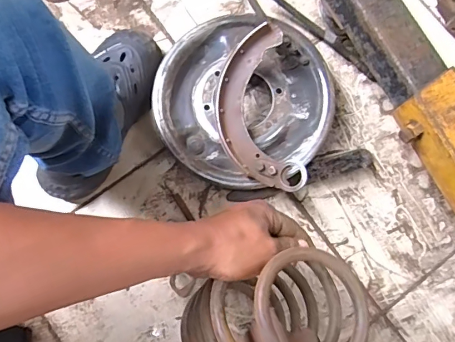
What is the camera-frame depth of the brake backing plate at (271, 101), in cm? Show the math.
Edge pixels: (151, 101), (334, 101)
Actual span across the line of sight: about 29.0 cm
Span in pixels = 334 - 151 = 183 px
Focal length: about 430 px
Distance from the camera = focal length * actual span / span in pixels = 430 * 29.0 / 183 = 68.1 cm
